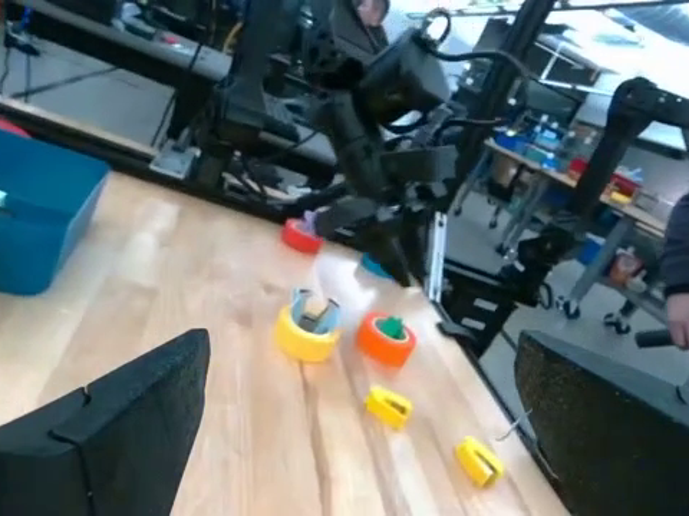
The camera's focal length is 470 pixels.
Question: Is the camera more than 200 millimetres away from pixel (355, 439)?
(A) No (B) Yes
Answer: (B)

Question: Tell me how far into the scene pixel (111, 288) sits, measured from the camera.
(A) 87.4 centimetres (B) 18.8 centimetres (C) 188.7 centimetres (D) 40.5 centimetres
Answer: (D)

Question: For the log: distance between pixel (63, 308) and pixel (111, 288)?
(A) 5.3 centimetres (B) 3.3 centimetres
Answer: (A)

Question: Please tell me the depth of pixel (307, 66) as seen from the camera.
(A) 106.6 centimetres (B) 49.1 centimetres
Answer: (B)

